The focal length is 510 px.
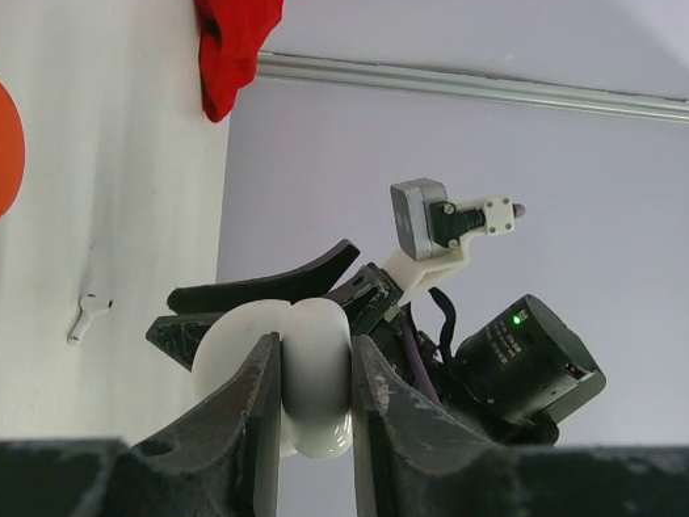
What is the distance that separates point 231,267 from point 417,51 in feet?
1.52

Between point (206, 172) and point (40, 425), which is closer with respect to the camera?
point (40, 425)

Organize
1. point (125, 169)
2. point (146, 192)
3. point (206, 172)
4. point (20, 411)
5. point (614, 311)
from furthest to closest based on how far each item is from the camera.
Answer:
point (614, 311) > point (206, 172) > point (146, 192) > point (125, 169) > point (20, 411)

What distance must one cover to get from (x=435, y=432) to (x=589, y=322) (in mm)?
904

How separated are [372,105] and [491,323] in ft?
2.17

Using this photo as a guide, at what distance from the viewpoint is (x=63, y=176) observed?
23.9 centimetres

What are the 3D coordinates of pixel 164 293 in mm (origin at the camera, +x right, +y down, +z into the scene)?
(-165, 32, 461)

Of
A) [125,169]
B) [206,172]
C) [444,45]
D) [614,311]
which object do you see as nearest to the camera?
[125,169]

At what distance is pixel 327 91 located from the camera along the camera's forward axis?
882mm

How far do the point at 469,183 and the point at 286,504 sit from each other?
0.62 metres

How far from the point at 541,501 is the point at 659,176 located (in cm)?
105.1

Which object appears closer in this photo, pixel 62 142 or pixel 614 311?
pixel 62 142

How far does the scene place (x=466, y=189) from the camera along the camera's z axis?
888 millimetres

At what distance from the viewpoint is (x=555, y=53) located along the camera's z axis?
0.82 m

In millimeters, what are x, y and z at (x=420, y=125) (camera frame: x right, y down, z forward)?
(130, -228, 892)

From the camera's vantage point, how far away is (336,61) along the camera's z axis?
873 millimetres

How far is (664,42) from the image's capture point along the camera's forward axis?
30.46 inches

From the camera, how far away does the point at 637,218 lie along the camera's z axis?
0.91m

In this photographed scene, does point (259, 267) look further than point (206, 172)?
Yes

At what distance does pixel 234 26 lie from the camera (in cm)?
51.2

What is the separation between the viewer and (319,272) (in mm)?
324

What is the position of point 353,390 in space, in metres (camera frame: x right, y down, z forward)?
(0.002, 0.033, 0.128)

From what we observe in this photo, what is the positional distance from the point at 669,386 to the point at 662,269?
20.3cm
